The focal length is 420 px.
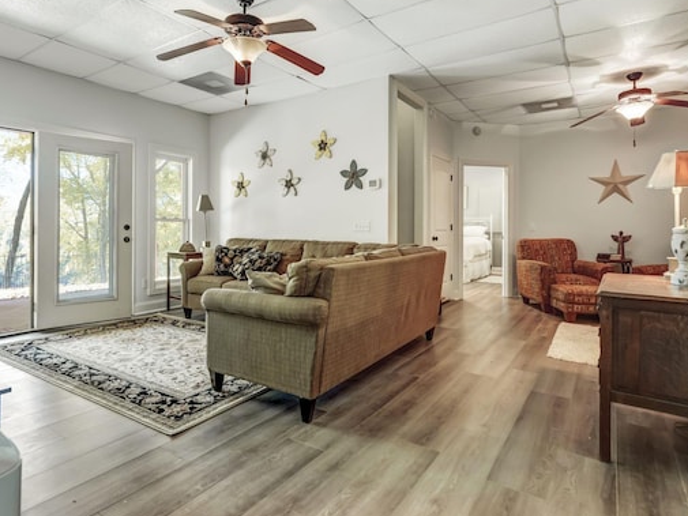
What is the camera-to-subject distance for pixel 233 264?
15.8 feet

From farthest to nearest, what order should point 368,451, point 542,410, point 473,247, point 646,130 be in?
point 473,247 → point 646,130 → point 542,410 → point 368,451

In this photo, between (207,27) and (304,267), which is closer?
(304,267)

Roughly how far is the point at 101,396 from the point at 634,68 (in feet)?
17.9

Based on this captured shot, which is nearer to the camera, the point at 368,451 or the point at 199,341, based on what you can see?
the point at 368,451

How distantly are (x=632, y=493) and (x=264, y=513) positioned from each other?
1504mm

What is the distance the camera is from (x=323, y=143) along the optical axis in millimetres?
4913

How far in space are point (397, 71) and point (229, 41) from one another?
202cm

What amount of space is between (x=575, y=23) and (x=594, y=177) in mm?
3435

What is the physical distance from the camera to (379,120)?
448 centimetres

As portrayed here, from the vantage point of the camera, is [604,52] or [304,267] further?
[604,52]

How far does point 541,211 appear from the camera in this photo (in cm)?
652

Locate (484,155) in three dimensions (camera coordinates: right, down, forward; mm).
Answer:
(2180, -1598, 6468)

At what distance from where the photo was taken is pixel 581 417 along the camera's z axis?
2456 millimetres

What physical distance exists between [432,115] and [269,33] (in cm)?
332

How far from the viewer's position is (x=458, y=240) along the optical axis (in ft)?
20.6

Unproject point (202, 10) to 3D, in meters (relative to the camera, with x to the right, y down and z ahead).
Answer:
(-1.07, -1.88, 3.08)

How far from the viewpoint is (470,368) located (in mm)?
3275

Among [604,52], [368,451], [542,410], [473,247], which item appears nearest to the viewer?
[368,451]

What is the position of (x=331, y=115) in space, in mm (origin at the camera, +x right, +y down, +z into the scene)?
(-148, -1695, 4867)

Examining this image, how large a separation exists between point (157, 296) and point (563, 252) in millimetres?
5660

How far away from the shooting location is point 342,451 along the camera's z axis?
206cm

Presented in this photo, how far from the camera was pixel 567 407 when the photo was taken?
2.58 metres
